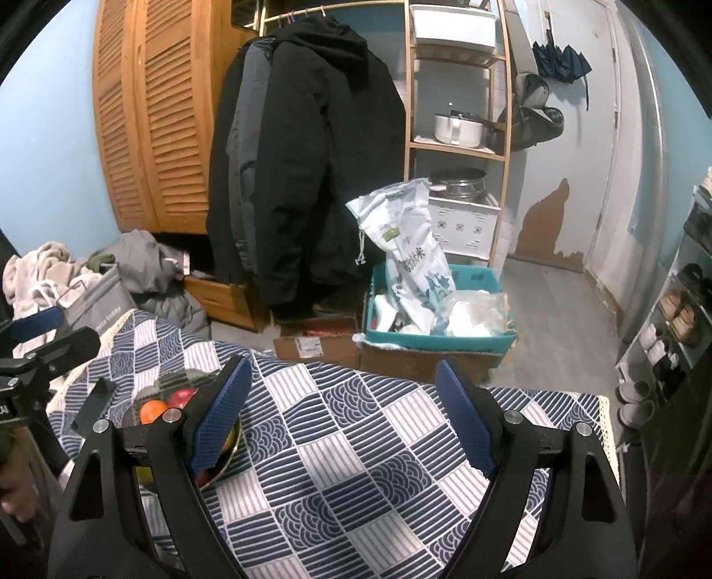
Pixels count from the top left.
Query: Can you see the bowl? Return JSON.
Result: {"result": true}
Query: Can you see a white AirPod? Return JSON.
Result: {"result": false}
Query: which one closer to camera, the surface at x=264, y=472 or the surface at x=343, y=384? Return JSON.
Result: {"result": "surface at x=264, y=472"}
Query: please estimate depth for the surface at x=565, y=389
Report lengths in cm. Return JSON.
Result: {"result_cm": 75.3}
